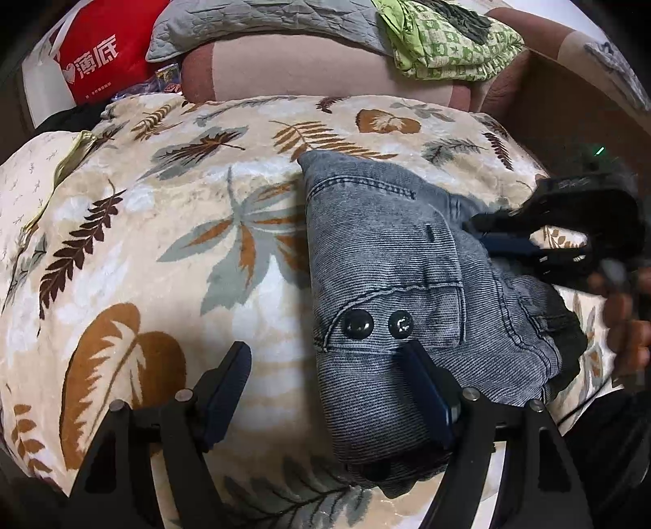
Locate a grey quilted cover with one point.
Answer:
(252, 20)

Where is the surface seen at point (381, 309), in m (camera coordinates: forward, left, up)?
(0.117, -0.027, -0.014)

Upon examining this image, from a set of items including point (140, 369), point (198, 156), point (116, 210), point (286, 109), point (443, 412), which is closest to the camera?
point (443, 412)

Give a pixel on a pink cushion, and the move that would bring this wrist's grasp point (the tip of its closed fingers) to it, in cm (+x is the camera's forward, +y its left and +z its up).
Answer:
[292,69], offset (30.0, 7.5, 52.6)

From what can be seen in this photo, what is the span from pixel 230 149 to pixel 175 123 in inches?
8.68

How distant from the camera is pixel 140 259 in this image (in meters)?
0.174

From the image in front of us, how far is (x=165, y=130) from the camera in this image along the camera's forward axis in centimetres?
32.7

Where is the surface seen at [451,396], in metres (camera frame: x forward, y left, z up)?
(0.070, -0.043, -0.039)

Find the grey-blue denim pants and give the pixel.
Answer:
(390, 260)

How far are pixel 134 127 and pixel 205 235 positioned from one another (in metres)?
0.357

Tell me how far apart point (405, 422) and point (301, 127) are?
1.245ft

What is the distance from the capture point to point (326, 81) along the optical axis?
463 millimetres

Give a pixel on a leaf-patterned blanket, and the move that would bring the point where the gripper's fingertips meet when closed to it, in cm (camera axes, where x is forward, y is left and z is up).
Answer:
(171, 228), offset (6.5, 14.0, 8.2)

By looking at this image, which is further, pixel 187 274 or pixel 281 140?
pixel 281 140

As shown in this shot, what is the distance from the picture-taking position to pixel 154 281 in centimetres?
16.4

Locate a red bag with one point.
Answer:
(101,49)

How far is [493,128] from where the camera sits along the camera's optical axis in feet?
1.566

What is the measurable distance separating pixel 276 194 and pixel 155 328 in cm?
16.0

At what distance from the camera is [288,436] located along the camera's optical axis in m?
0.120

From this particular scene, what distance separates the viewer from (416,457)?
8.2 centimetres

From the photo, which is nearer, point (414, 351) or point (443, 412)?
point (443, 412)

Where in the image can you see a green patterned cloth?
(447, 41)

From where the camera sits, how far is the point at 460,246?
0.441ft
